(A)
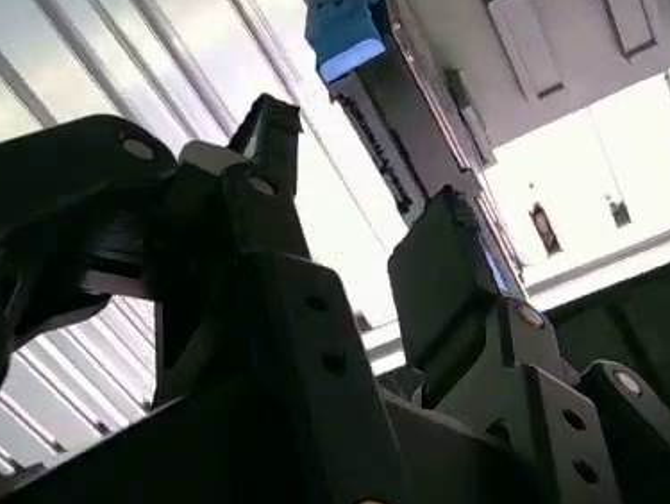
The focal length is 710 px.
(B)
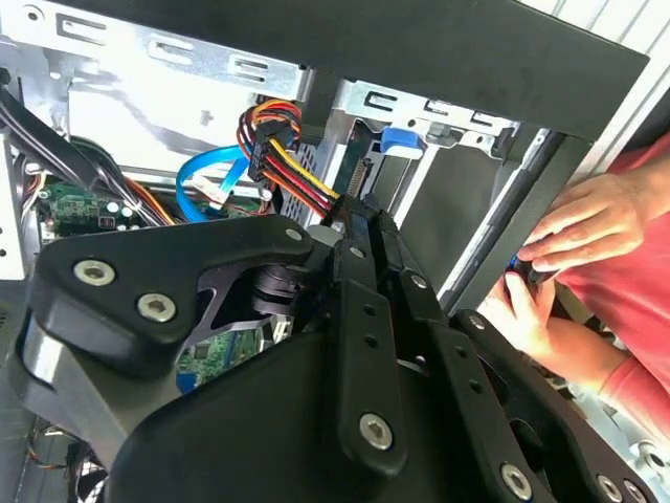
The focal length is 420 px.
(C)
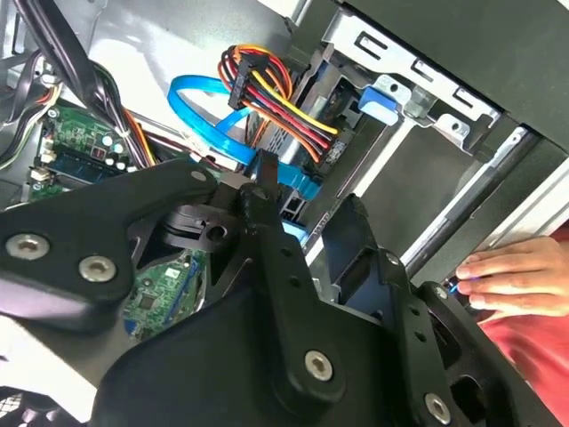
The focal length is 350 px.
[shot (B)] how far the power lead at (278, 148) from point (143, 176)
19.4 cm

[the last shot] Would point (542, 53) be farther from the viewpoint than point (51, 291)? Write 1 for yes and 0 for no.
1

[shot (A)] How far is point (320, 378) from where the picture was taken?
7.7 cm

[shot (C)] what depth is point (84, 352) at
6.1 cm

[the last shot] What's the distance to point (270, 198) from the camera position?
11.7 cm

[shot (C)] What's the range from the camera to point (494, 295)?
38.8 cm

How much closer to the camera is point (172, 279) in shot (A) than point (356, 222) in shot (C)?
2.4 cm

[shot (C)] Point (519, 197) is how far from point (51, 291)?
18.2 cm

